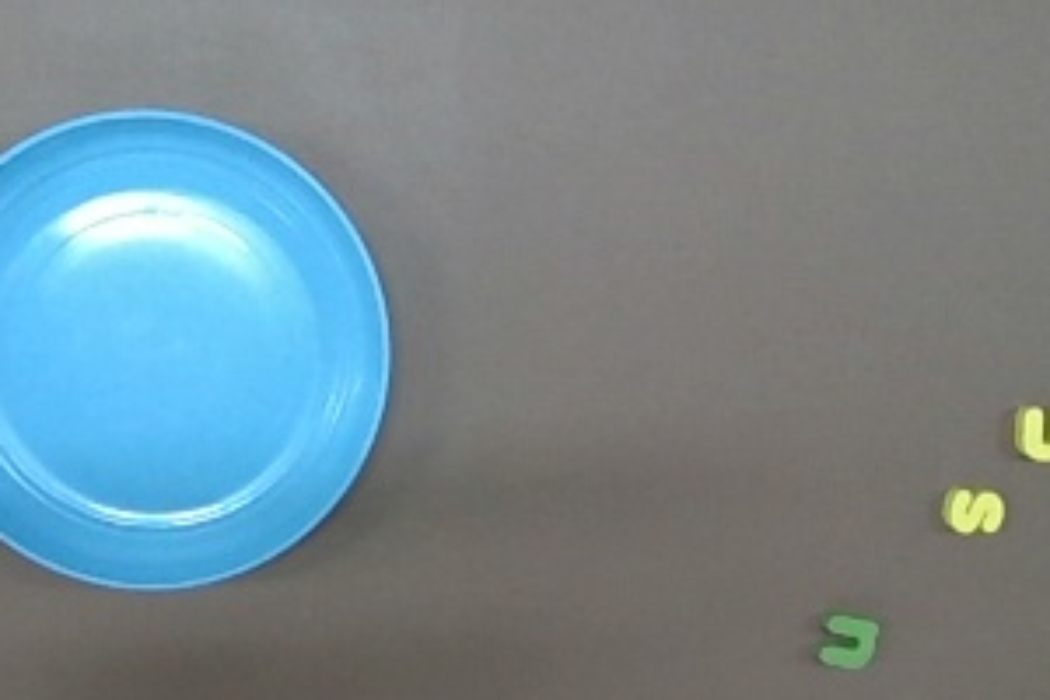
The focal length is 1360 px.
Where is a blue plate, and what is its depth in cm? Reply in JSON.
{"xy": [148, 309], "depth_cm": 57.3}
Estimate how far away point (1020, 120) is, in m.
0.58
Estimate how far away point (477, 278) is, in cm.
58.4
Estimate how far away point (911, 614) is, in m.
0.61
